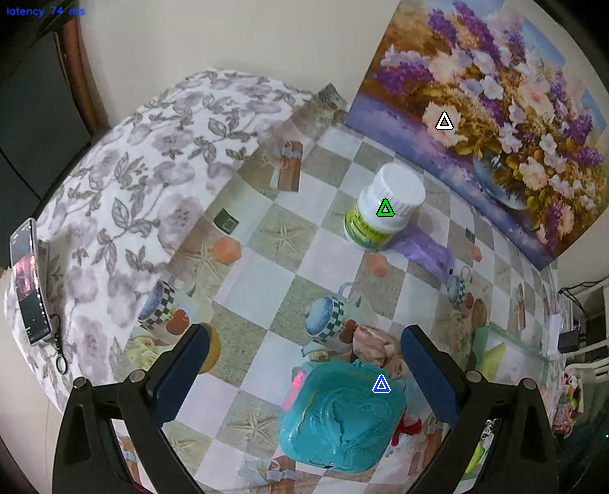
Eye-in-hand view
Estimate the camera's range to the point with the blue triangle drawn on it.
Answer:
14.3 centimeters.
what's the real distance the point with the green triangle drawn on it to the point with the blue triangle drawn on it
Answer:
15.0 centimeters.
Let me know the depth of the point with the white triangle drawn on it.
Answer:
28.0 centimeters.
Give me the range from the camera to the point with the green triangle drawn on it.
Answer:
20.1 centimeters.
